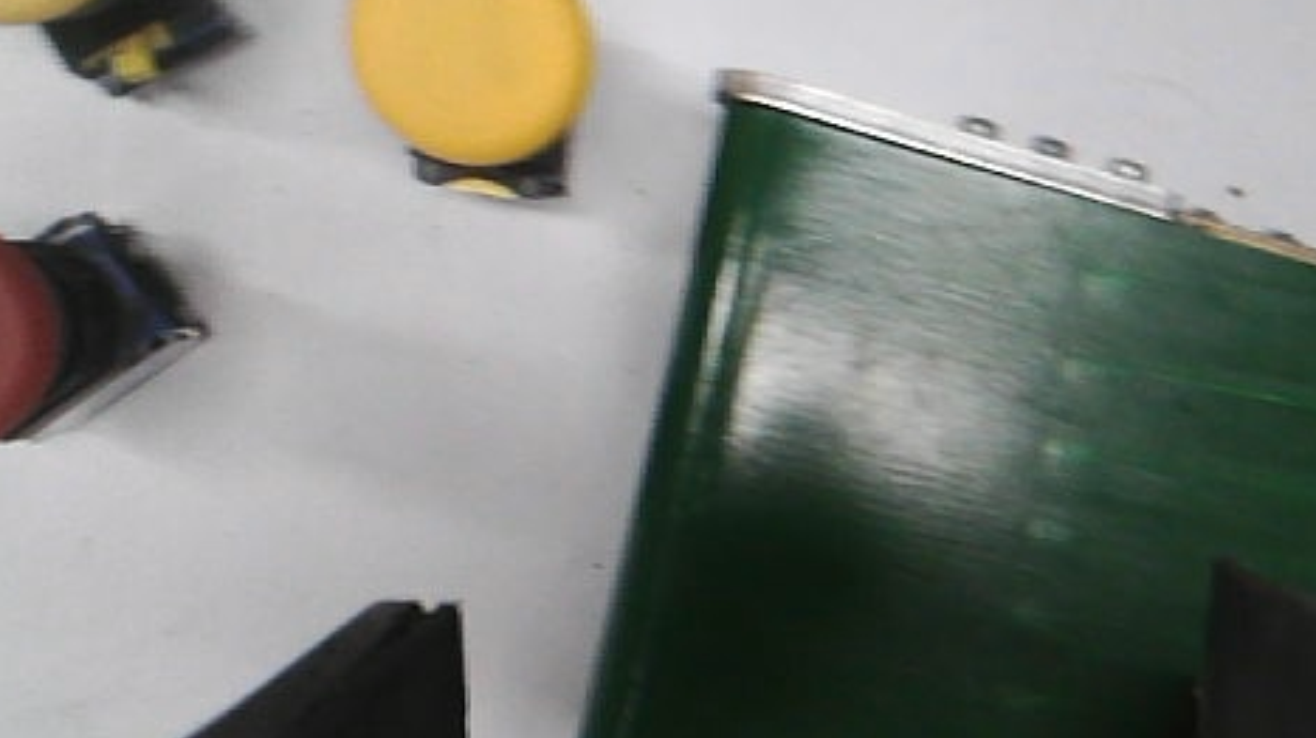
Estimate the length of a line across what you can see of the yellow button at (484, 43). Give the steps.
Physical size ~ 3.8 cm
Endpoints: (350, 43), (590, 43)
Size in the image = 590 - 350 = 240 px
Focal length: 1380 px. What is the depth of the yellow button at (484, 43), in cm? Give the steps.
Depth = focal length * physical size / size in the image = 1380 * 3.8 / 240 = 21.9 cm
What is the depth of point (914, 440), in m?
0.240
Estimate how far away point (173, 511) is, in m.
0.288
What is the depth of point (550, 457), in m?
0.298
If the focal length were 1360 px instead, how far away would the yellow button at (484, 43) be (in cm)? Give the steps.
Depth = focal length * physical size / size in the image = 1360 * 3.8 / 240 = 21.5 cm
